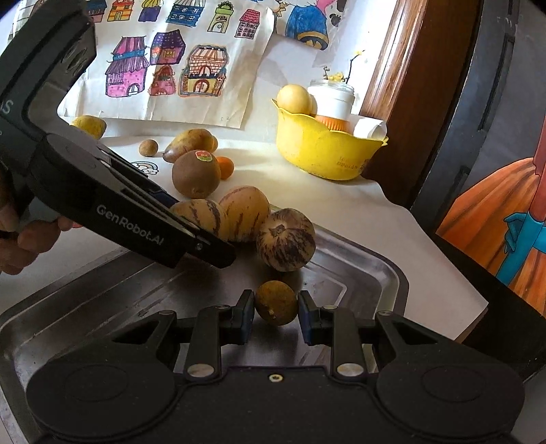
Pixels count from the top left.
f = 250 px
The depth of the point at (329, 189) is 39.7 cm.
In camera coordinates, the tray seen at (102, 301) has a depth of 14.1 cm.
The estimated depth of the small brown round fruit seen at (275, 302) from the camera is 13.6 cm.
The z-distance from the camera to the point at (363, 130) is 39.4 cm.
